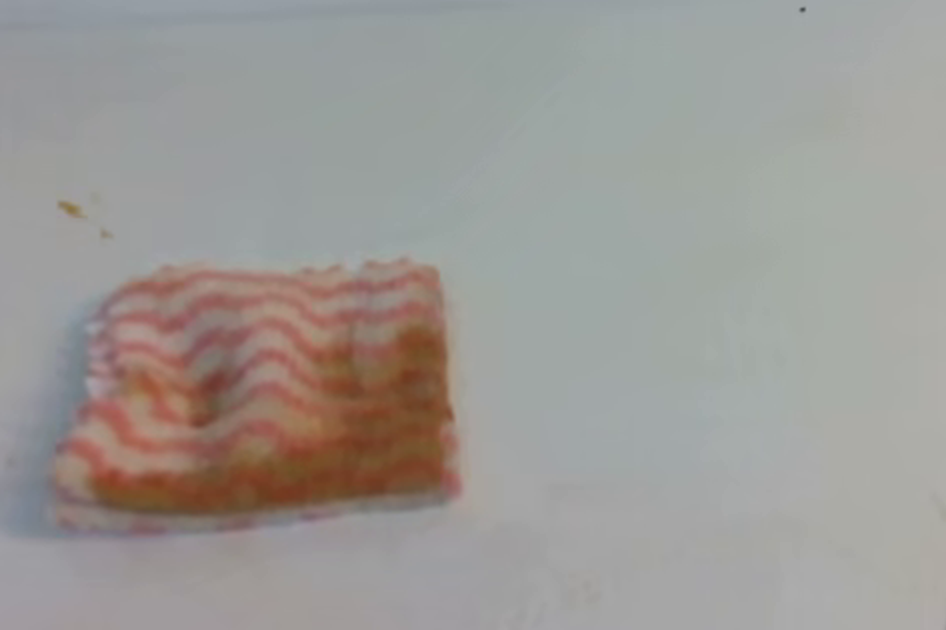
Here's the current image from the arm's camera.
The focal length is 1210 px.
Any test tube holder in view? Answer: No
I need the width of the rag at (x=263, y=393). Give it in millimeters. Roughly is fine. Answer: 105 mm
